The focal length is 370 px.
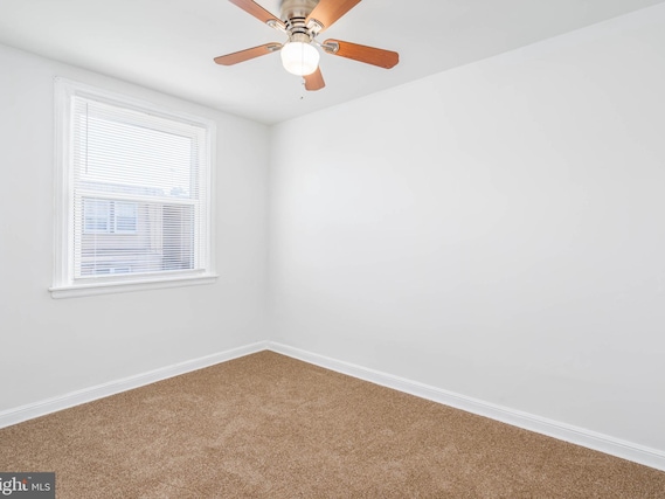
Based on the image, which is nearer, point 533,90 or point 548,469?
point 548,469

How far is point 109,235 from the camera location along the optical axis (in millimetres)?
3083

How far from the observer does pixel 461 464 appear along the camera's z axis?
2.06 m

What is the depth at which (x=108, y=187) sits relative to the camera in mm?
3051

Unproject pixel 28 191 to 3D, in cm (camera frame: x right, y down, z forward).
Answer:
(-207, -40, 265)

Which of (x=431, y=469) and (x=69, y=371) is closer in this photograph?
(x=431, y=469)

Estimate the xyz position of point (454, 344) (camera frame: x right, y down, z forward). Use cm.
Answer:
(92, 71, 279)

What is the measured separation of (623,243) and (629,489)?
4.19ft

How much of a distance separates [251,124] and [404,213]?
6.63 feet

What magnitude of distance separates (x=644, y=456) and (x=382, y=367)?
1.79 metres

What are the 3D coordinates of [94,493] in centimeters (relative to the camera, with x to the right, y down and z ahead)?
(-115, 118, 186)

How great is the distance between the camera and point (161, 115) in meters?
3.34

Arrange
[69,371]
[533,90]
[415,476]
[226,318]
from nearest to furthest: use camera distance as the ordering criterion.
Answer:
[415,476] → [533,90] → [69,371] → [226,318]

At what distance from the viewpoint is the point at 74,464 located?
210 centimetres

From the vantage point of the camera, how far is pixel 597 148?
2.14m

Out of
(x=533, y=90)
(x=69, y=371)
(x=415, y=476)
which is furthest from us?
(x=69, y=371)

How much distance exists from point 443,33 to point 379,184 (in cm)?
125

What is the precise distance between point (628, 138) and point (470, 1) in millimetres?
1165

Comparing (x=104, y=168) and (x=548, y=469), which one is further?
(x=104, y=168)

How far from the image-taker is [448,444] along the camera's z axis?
89.0 inches

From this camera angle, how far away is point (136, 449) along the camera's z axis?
2244mm

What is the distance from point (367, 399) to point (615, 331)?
1.74 m

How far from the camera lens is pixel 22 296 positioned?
2639mm
